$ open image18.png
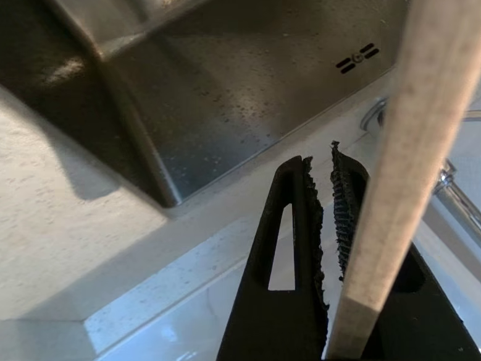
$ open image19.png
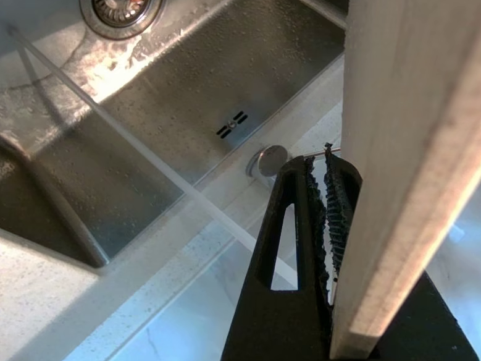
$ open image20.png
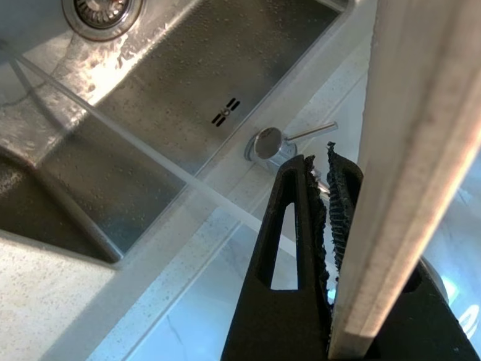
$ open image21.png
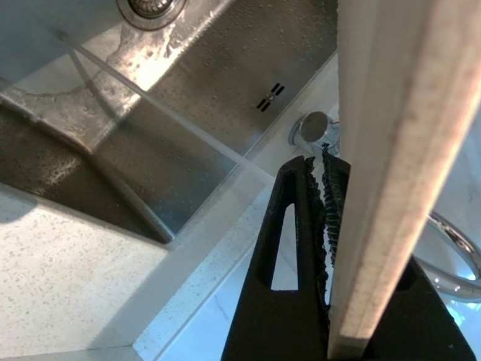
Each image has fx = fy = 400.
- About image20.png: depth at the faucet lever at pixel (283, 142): 52.5 centimeters
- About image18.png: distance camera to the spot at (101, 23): 42.1 centimeters
